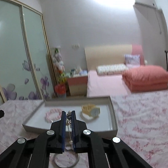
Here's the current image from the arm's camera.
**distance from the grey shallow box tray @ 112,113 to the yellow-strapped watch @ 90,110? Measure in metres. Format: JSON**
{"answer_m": 0.08}

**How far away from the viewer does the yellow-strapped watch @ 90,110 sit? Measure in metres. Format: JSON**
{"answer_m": 0.33}

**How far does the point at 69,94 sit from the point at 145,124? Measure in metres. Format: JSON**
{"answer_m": 2.08}

